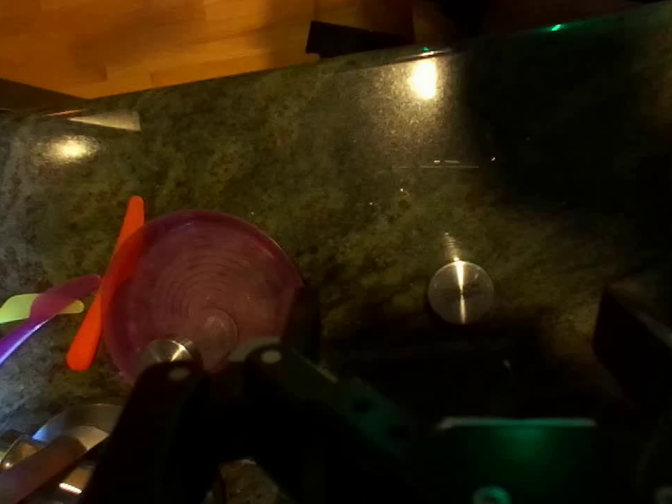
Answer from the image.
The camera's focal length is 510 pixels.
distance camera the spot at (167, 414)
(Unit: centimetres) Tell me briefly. 9.7 centimetres from the camera.
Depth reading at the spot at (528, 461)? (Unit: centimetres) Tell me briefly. Around 8.5 centimetres.
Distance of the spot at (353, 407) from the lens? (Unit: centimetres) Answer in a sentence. The spot at (353, 407) sits about 9.1 centimetres away.
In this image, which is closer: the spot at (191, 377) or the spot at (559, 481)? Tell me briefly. The spot at (559, 481), by the look of it.
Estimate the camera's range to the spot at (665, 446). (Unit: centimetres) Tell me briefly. 7.8 centimetres, roughly.
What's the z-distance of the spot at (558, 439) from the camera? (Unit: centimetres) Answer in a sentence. It's roughly 9.1 centimetres from the lens.
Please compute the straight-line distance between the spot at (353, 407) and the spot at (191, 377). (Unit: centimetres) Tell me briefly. 3.7 centimetres
